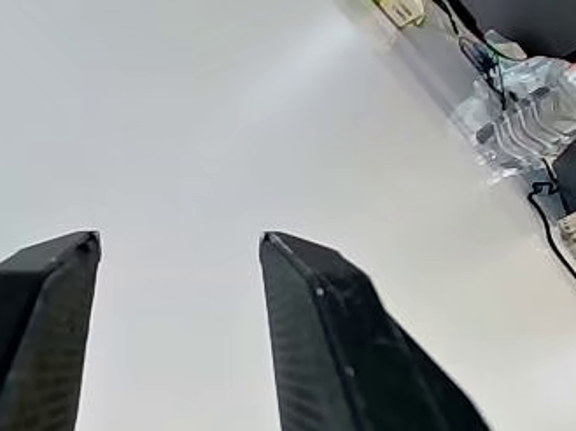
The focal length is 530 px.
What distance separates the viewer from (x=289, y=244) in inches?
3.48

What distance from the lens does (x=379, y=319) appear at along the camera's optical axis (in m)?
0.070

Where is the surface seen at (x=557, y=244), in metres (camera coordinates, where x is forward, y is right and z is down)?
(0.550, 0.249, 0.028)

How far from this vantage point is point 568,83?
1.792ft

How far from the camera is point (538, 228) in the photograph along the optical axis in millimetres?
529

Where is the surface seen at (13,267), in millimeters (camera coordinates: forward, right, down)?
(70, -39, 7)

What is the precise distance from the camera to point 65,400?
7.5cm

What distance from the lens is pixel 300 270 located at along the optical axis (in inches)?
3.08

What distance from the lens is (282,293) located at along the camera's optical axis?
0.086 metres

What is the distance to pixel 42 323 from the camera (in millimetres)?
64

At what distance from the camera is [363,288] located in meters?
0.074
